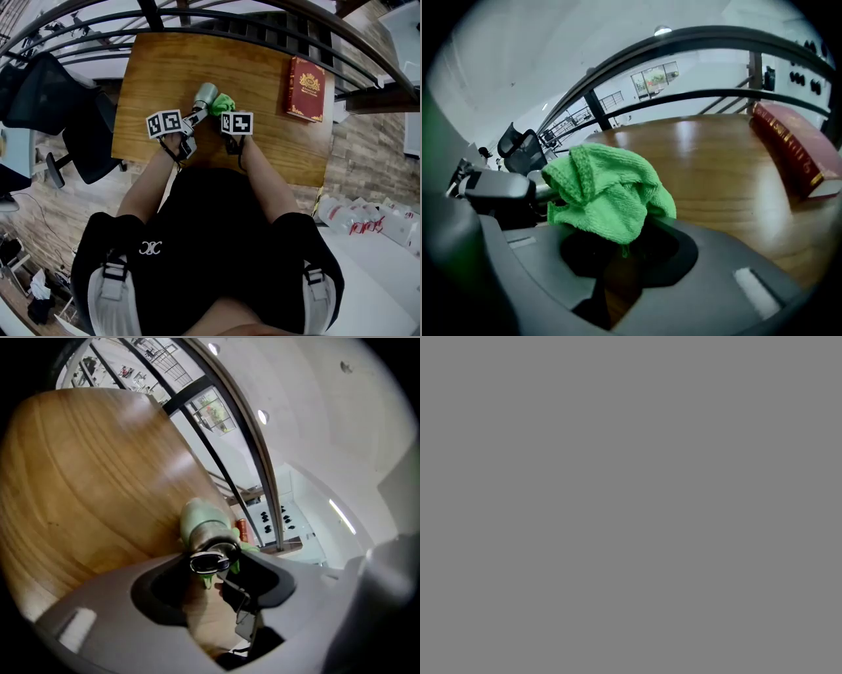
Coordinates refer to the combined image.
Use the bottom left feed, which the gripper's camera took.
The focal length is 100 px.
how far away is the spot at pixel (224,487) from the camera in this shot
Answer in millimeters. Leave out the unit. 2160
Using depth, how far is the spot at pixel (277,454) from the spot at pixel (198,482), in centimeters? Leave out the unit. 374.4
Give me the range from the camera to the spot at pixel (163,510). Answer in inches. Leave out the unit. 6.3
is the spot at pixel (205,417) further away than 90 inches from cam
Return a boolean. True
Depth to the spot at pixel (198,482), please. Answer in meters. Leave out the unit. 0.309
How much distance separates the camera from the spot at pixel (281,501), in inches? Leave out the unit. 132.4
